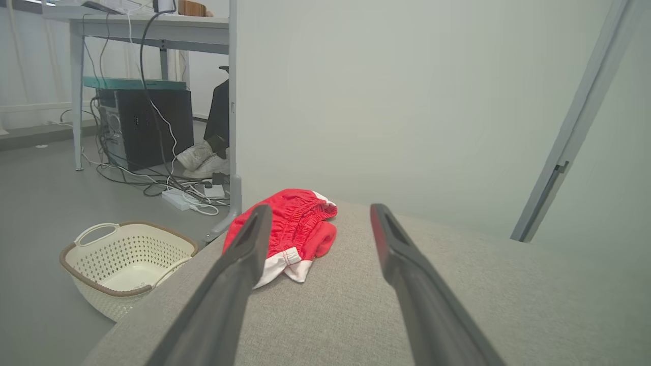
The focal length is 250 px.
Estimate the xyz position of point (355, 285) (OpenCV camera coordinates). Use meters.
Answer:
(0.038, 0.112, 0.308)

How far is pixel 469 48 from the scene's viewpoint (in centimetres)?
62.7

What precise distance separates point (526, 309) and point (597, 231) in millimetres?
683

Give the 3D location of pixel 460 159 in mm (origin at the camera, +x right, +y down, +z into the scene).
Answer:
(396, -103, 726)

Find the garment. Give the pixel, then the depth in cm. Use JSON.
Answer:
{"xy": [294, 231], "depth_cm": 37.1}

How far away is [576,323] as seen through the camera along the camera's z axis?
281mm

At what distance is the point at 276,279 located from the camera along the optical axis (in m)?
0.308

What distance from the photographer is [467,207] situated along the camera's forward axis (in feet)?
2.518

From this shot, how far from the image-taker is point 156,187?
1.392m

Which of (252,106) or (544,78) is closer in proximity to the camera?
(544,78)

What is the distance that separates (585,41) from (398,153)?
1.679ft

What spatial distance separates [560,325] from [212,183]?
1.527m

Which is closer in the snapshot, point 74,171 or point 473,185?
point 473,185

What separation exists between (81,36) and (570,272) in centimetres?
196.0

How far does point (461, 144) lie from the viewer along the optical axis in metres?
0.710

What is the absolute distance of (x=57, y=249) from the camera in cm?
84.0

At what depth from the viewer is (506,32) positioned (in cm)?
59.3

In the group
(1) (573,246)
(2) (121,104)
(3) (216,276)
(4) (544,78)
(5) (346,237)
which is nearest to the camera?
(3) (216,276)
